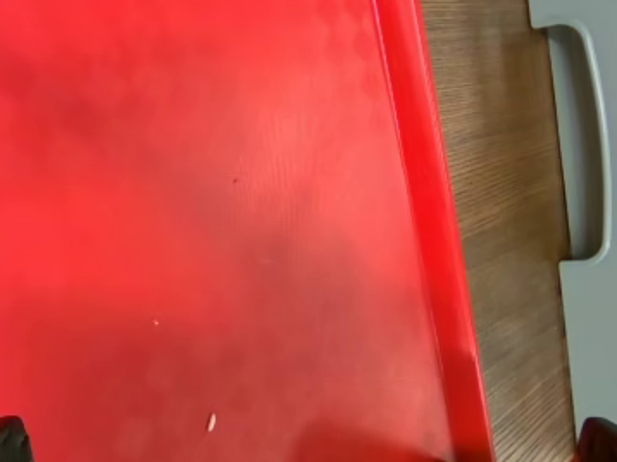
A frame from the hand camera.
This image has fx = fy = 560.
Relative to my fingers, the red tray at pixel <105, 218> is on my left.
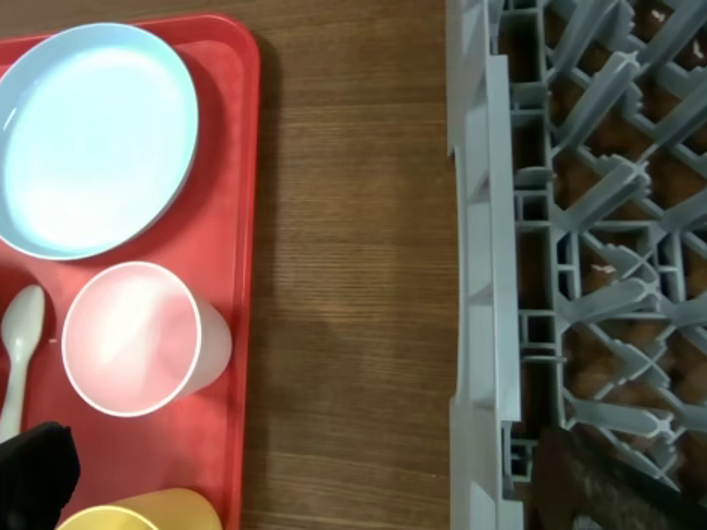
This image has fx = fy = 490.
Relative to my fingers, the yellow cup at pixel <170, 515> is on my left.
